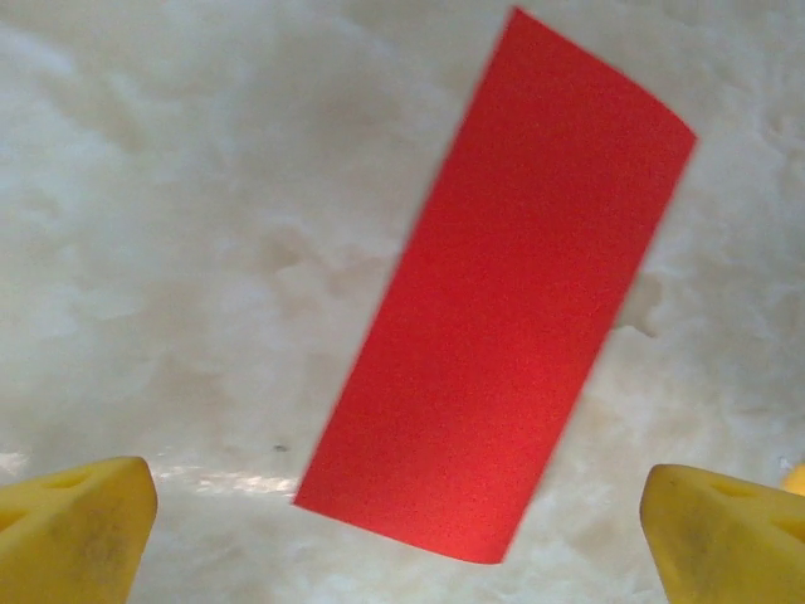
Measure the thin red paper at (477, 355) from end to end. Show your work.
Real span: about 20.3 cm
Endpoints: (395, 539), (608, 67)
Apparent span = sqrt((608 - 395)^2 + (539 - 67)^2) = 518 px
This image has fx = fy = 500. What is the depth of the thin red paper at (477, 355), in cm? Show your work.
Depth = focal length * real span / apparent span = 500 * 20.3 / 518 = 19.6 cm
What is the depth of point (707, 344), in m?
0.236
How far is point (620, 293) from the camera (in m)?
0.212
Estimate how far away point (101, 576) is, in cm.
7.9
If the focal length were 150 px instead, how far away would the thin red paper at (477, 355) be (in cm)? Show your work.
Depth = focal length * real span / apparent span = 150 * 20.3 / 518 = 5.9 cm
